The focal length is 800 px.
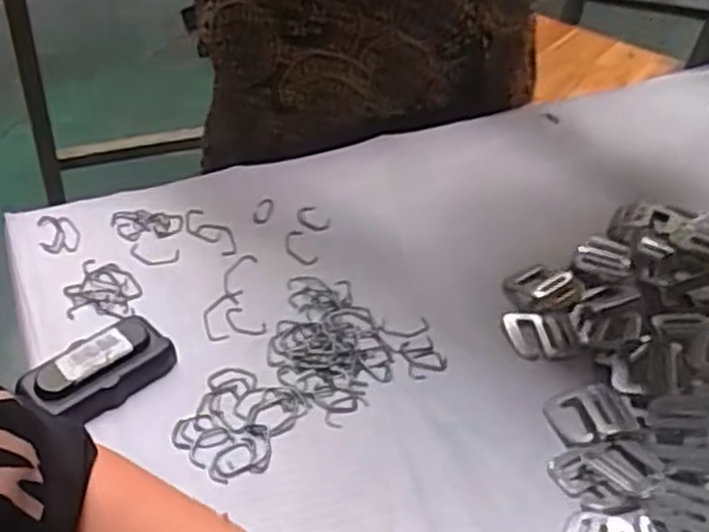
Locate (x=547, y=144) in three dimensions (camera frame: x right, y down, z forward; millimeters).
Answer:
(163, -106, 770)

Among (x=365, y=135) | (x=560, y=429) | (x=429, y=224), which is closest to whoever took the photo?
(x=560, y=429)

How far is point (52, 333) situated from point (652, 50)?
3.482ft

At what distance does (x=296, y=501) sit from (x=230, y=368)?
108 millimetres

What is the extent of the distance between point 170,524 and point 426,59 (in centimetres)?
52.7

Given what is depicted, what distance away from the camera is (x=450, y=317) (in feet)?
1.948

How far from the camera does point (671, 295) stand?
24.08 inches

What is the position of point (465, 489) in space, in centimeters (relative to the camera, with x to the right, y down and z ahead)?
(6.3, 13.5, 49.2)

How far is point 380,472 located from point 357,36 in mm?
395

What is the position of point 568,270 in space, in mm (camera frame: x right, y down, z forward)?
(154, 6, 644)

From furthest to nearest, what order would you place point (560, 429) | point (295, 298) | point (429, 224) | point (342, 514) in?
point (429, 224) > point (295, 298) > point (560, 429) > point (342, 514)

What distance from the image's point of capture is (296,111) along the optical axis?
73.1cm

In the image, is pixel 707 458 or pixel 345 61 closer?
pixel 707 458

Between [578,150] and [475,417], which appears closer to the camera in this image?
[475,417]

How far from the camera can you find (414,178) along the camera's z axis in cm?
70.9

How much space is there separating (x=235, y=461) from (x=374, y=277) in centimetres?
19.4

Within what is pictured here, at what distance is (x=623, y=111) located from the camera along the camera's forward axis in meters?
0.826

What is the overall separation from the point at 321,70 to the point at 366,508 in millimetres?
395

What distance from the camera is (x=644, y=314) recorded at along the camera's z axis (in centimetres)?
60.5

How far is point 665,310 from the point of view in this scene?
60.3 centimetres

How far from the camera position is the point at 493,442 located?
521 millimetres

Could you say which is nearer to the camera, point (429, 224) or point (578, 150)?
point (429, 224)

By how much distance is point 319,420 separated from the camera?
516 mm
